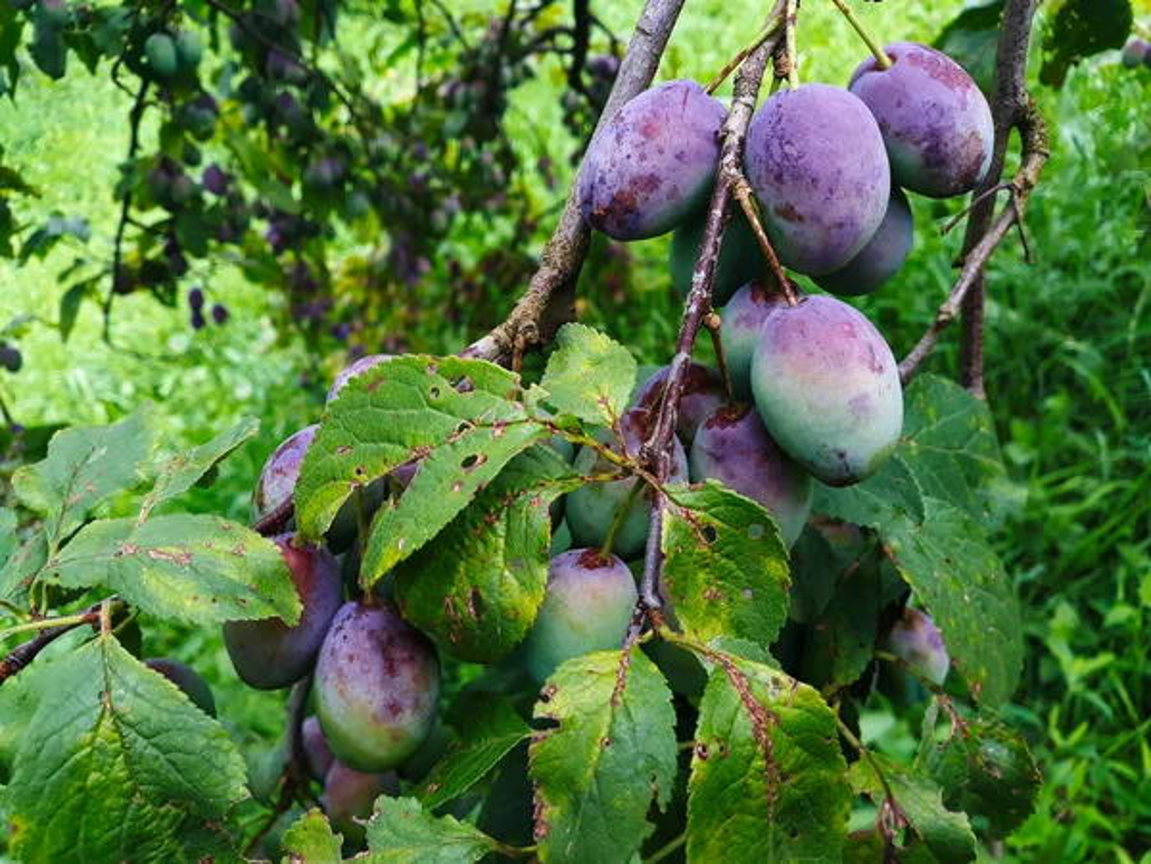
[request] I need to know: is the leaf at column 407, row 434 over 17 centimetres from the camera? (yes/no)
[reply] yes
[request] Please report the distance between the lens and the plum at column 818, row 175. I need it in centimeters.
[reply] 38.4 centimetres
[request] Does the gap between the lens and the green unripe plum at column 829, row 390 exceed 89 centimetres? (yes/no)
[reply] no
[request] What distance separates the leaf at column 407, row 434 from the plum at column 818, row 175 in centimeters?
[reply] 11.0 centimetres
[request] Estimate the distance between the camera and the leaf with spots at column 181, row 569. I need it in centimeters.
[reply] 36.3 centimetres
